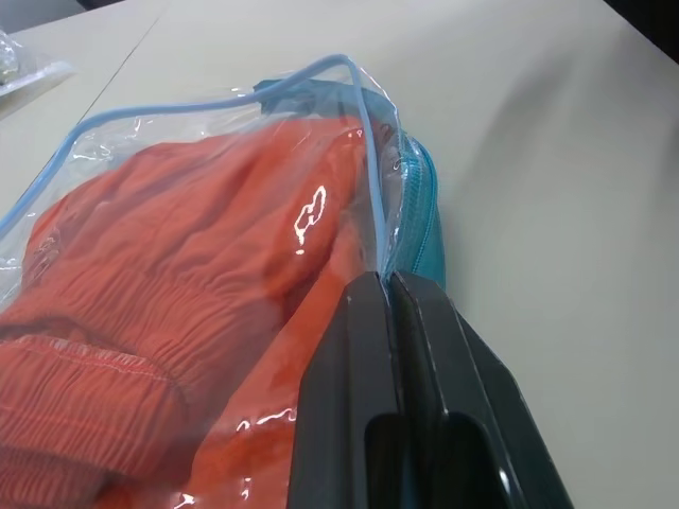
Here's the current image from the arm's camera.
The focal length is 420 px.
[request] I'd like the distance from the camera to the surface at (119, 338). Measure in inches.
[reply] About 4.7 inches.
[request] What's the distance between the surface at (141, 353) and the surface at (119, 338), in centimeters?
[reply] About 1.1 centimeters.
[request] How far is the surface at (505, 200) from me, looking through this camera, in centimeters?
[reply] About 18.8 centimeters.
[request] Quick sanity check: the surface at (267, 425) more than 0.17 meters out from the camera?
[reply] No.
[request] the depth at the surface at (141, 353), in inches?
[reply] About 4.5 inches.
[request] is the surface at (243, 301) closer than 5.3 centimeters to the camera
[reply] No.
